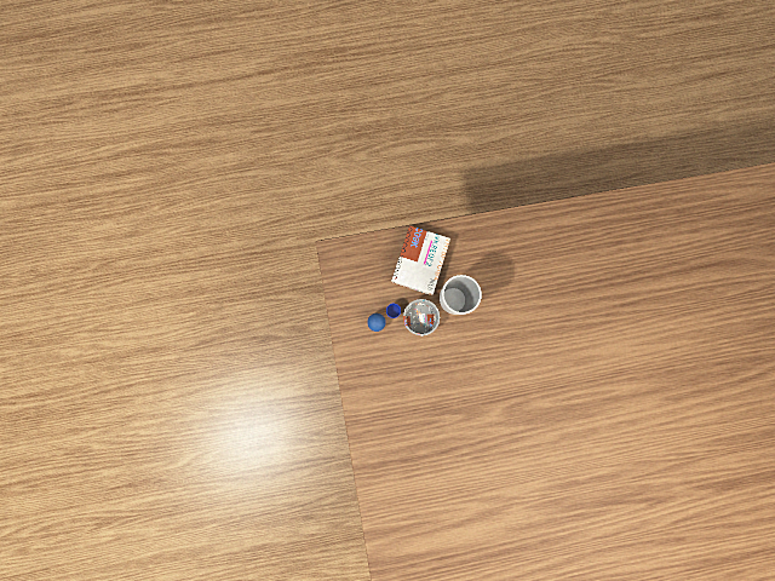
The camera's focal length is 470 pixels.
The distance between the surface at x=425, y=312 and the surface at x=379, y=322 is 117 mm.
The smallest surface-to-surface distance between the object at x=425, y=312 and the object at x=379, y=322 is 41 mm.
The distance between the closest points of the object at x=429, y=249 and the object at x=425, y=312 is 19 mm.
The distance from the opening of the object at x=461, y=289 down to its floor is 122 mm.
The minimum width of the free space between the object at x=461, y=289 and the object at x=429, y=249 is 15 mm.
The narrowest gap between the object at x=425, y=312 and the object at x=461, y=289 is 11 mm.
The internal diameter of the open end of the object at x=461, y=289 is 75 mm.
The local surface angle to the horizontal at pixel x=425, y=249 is 0 deg.
